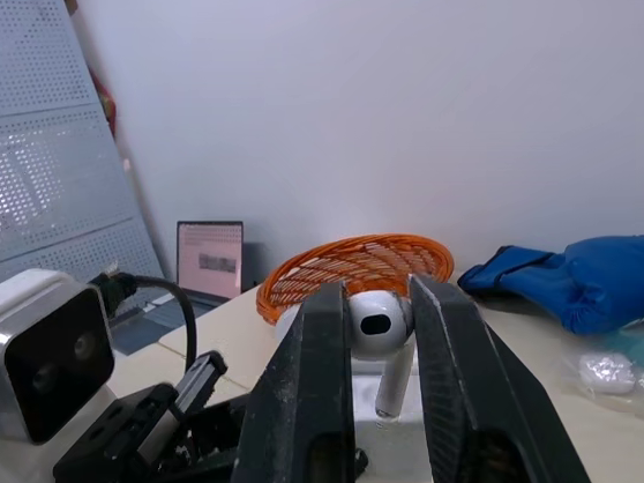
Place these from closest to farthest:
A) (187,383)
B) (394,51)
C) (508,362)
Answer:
1. (508,362)
2. (187,383)
3. (394,51)

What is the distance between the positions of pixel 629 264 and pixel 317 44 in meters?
0.599

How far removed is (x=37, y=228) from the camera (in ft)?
4.297

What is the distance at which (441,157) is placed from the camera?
0.705m

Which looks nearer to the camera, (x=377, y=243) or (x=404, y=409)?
(x=404, y=409)

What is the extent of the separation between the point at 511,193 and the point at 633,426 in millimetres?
350

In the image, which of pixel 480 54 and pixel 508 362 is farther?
pixel 480 54

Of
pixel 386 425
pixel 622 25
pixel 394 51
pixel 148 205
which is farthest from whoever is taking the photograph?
pixel 148 205

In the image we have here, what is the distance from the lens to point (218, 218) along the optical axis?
119.3 cm

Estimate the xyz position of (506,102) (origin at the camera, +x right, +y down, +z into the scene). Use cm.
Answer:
(25.5, -19.3, 61.4)

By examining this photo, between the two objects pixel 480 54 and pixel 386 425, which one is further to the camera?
pixel 480 54

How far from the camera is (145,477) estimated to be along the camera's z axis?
16.2 cm

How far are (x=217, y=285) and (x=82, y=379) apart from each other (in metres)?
0.946

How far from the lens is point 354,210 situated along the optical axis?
0.860m

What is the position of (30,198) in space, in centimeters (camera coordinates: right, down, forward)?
(-82.1, -12.2, 129.6)

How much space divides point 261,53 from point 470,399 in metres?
0.930

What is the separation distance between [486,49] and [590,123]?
0.559 feet

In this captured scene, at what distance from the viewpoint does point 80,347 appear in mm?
167

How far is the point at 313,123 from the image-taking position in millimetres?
861

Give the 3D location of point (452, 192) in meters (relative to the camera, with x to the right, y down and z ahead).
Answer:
(0.208, -0.078, 0.711)

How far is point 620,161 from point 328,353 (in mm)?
610

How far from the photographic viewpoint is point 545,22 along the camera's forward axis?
1.804 ft

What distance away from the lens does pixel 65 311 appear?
161 mm
